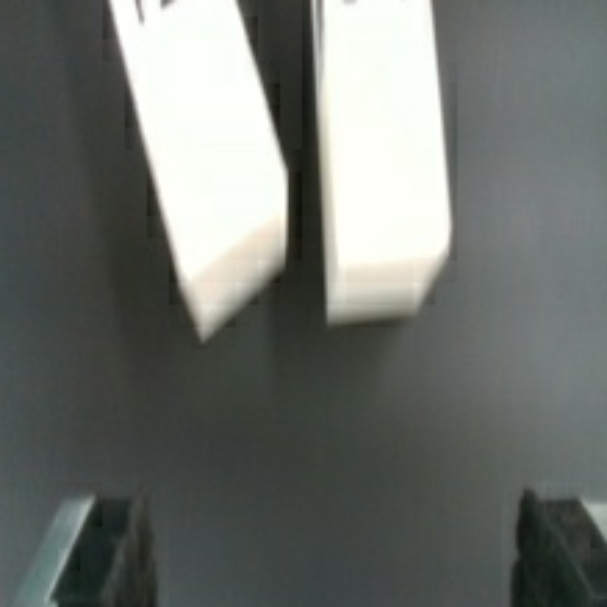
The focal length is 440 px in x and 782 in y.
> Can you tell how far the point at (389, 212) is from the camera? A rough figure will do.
approx. 5 in
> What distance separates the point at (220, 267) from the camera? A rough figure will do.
approx. 5 in
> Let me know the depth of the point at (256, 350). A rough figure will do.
approx. 5 in
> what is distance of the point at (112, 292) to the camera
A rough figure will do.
approx. 6 in
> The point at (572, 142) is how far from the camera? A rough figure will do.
approx. 6 in
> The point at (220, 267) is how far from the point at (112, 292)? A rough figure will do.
approx. 2 in
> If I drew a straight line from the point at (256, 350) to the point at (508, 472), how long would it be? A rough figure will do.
approx. 3 in
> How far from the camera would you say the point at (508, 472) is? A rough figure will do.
approx. 5 in
